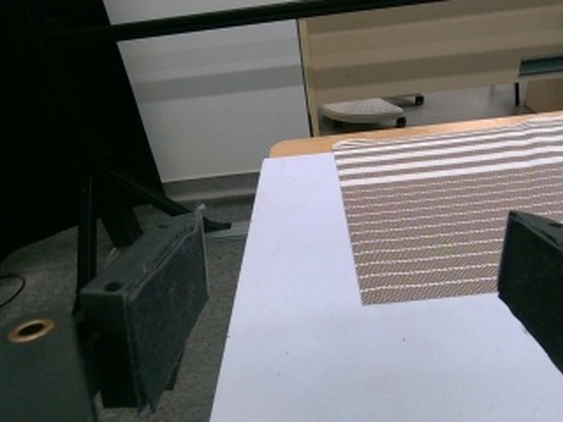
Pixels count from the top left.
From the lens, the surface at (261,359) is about 22.8 centimetres away.
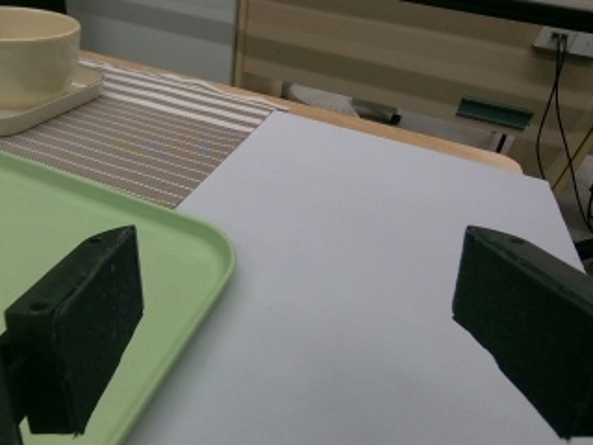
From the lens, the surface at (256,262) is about 23.7 centimetres away.
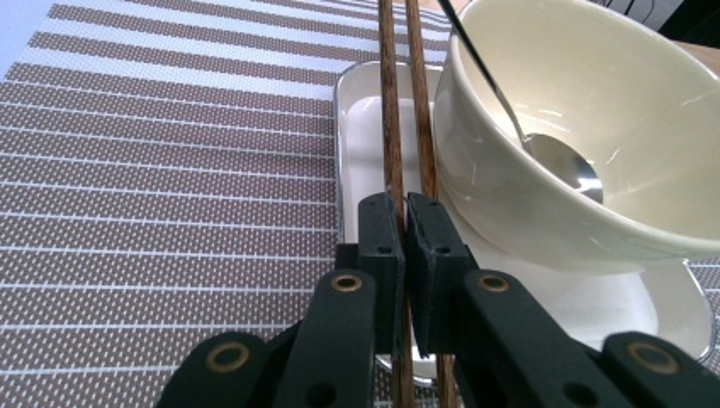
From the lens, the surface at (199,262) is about 13.3 centimetres away.
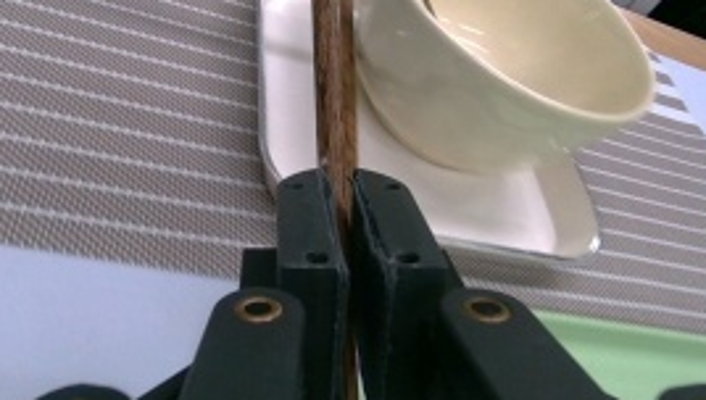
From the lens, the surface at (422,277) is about 7.9 centimetres away.
